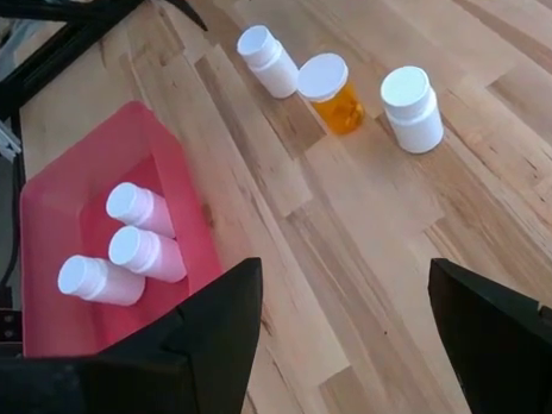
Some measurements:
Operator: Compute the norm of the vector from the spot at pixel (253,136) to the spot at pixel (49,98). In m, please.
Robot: Around 0.448 meters
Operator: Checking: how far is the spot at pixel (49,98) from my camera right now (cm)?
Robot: Around 68.2 centimeters
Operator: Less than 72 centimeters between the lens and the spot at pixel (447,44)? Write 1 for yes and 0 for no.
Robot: 1
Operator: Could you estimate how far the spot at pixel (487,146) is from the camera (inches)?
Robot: Around 11.7 inches
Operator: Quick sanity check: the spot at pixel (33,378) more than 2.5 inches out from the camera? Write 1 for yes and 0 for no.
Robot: 0
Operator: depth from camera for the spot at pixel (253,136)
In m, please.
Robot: Around 0.426 meters
